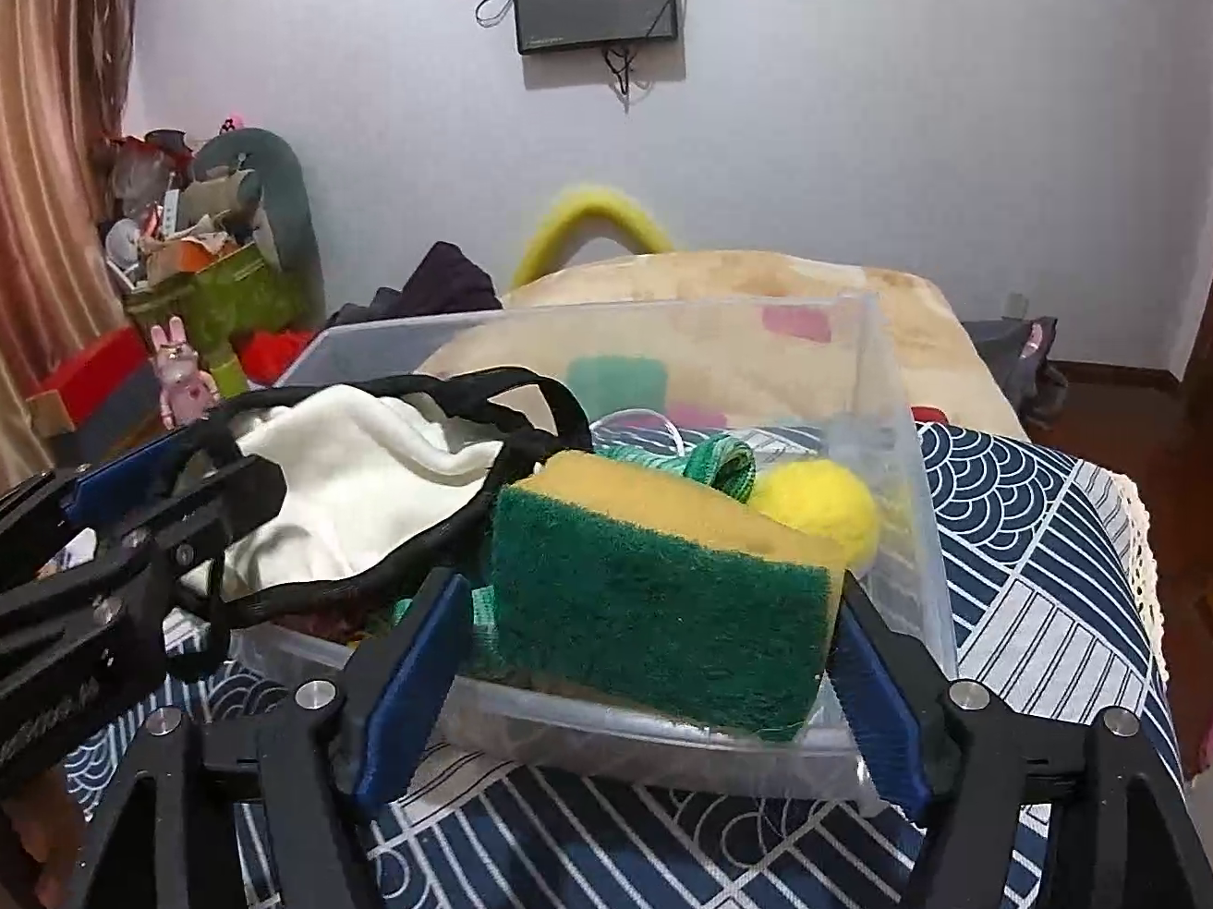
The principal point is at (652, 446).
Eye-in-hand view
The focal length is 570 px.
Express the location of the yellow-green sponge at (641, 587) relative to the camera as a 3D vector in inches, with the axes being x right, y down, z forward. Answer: (0.0, 1.0, 3.9)
